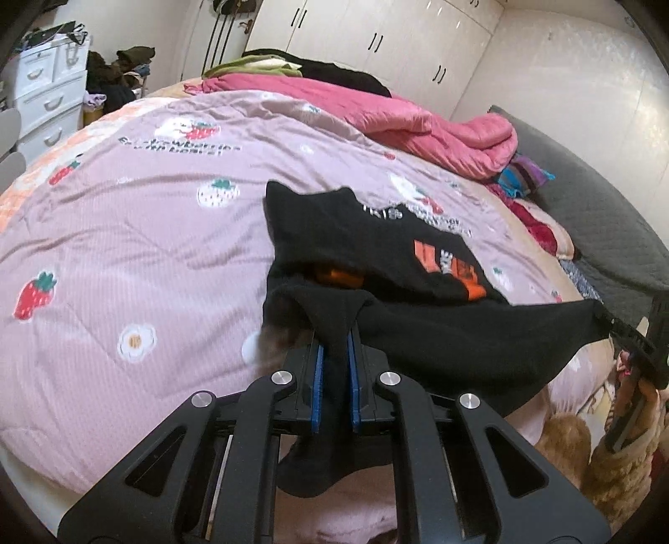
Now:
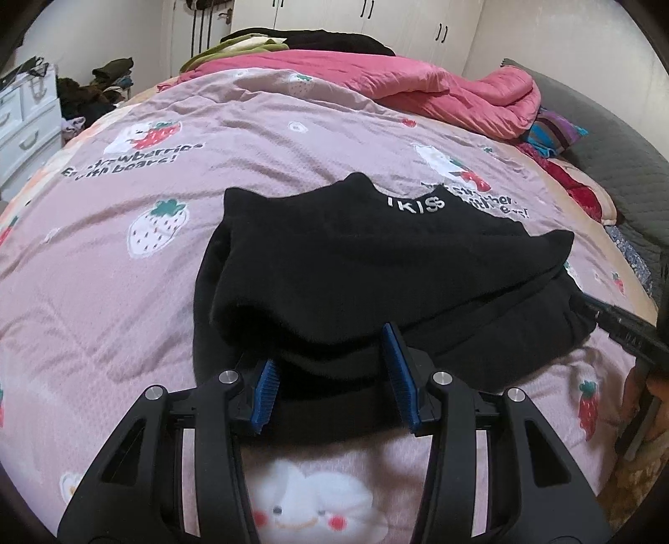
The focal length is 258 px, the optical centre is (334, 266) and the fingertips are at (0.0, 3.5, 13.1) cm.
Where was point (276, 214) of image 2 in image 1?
[299, 200]
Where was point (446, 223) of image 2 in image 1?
[403, 228]
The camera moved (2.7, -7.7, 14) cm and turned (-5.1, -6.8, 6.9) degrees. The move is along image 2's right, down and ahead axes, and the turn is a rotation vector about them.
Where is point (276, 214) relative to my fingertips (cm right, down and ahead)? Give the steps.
Same point in image 1: (299, 200)
Lens distortion: small
With the camera's turn undone = (299, 200) rotated by (5.1, 6.8, -6.9) degrees = (320, 179)
Shift in x = 320 - 276 = 44 px
Pixels from centre = 320 - 334 = -14 px
Depth = (focal length × move right - pixels from centre × move ahead) / shift = (258 × 2.7 - (-14) × 14) / 44 = (696.6 - (-196)) / 44 = 892.6 / 44 = 20.3 cm
Right of the camera ≈ -4.7 cm
Down from the camera ≈ -4.2 cm
Offset = (right, down, depth) - fingertips = (-4.7, -4.2, 20.3) - (0.0, 3.5, 13.1) = (-4.7, -7.7, 7.2) cm
Between the fingers? no
